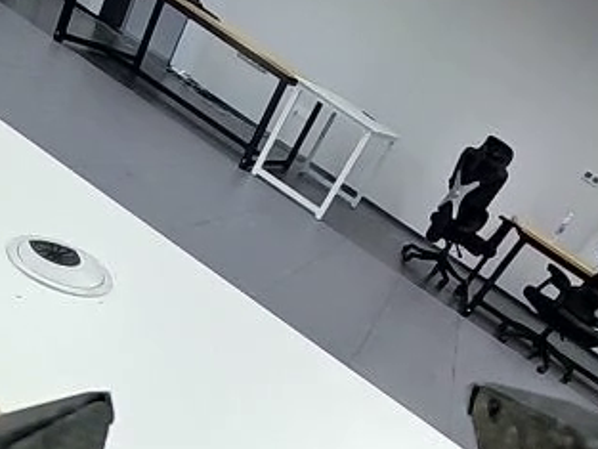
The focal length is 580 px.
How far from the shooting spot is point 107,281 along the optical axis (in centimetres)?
35.5

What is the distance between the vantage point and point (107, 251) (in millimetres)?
391

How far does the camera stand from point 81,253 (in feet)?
1.216

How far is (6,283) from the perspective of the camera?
304 mm

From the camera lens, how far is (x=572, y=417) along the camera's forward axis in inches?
2.77

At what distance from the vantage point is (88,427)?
0.088 meters

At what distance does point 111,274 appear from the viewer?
36.3cm
